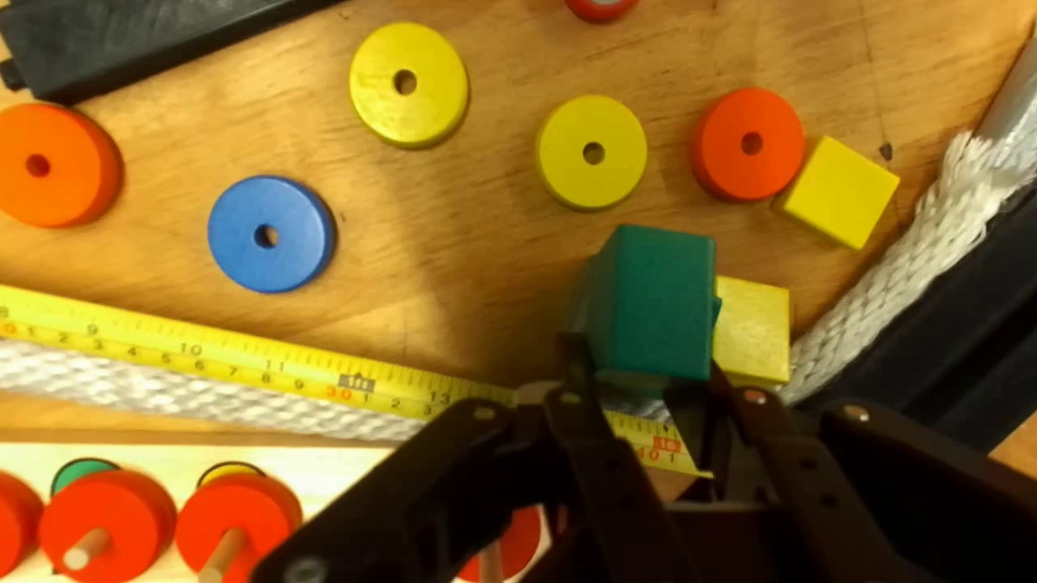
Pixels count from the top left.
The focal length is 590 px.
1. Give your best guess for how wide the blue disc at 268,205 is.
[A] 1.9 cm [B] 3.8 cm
[B] 3.8 cm
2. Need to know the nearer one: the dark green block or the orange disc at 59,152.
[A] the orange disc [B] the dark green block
[B] the dark green block
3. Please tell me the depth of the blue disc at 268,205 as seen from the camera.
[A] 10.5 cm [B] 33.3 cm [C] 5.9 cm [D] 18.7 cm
[D] 18.7 cm
